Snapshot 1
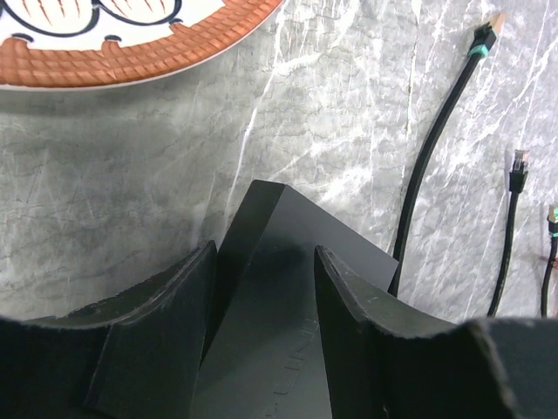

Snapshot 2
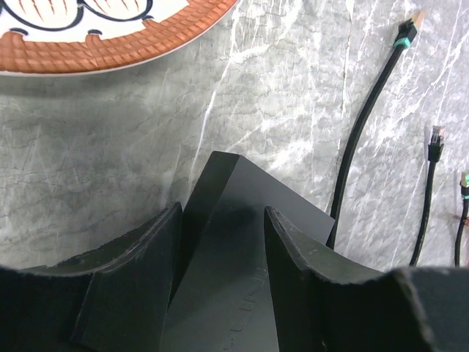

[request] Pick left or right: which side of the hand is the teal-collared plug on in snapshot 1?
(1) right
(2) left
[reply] (1) right
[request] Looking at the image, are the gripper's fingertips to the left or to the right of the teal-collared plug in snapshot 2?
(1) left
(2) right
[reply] (1) left
